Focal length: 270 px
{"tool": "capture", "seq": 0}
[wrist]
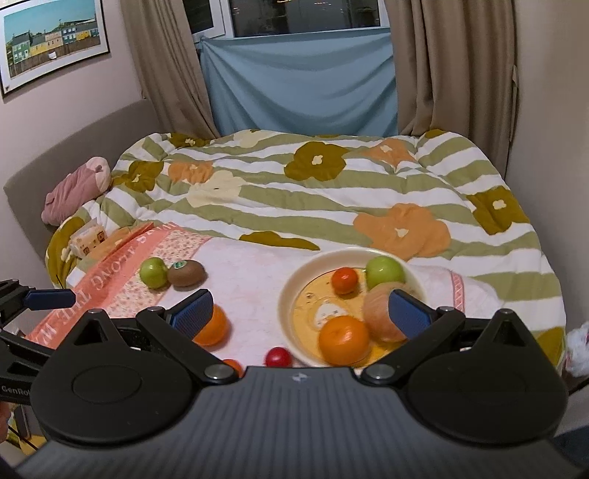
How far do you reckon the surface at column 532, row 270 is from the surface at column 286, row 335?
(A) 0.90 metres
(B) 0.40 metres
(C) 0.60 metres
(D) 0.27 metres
(C)
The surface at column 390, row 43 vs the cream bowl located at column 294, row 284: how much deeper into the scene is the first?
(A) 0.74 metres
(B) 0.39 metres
(A)
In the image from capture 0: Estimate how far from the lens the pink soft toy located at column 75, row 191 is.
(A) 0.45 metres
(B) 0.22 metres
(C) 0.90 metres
(C)
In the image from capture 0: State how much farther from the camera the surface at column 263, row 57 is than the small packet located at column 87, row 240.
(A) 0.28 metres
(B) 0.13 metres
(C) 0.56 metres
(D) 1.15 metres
(C)
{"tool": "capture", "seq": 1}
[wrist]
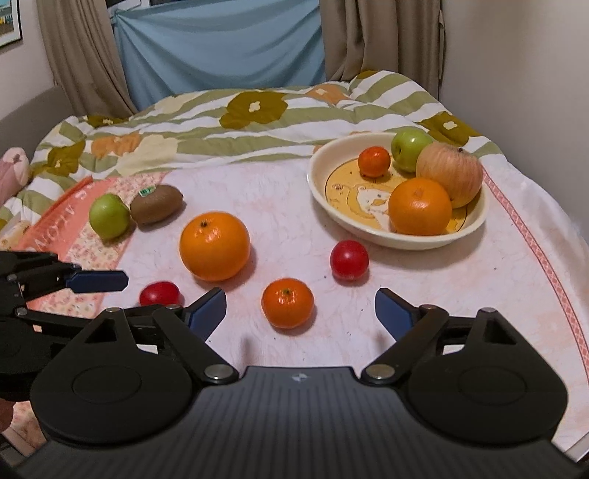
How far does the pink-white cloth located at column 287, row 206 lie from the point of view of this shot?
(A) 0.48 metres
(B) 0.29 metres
(B)
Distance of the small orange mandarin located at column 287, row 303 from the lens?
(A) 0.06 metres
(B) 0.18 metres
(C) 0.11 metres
(B)
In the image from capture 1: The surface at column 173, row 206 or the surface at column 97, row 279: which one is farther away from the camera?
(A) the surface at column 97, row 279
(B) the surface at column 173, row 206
(B)
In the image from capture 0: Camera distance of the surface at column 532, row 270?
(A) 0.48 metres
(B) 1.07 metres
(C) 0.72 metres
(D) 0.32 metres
(A)
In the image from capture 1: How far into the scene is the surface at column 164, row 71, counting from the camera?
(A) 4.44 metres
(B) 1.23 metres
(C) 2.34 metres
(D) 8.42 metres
(B)
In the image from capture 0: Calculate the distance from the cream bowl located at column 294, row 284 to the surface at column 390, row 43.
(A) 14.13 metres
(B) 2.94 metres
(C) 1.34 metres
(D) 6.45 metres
(C)
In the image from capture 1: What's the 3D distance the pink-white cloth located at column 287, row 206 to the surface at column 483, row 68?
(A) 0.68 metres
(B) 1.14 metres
(B)
